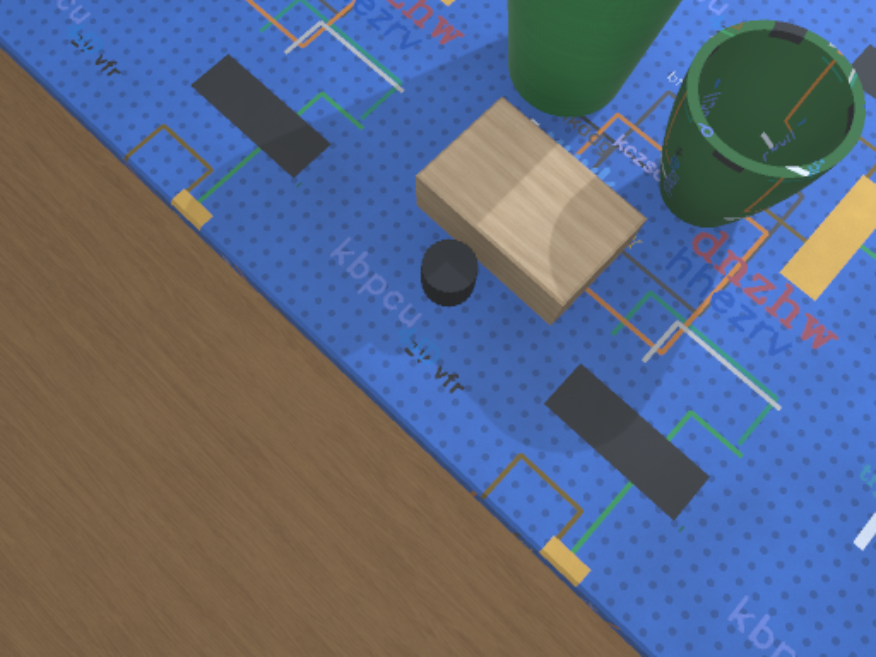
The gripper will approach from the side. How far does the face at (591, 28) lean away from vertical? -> About 7°
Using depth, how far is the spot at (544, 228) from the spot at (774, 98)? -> About 12.1 centimeters
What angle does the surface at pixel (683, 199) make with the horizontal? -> About 77°
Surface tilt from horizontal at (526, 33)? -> About 83°
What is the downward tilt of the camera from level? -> About 74°
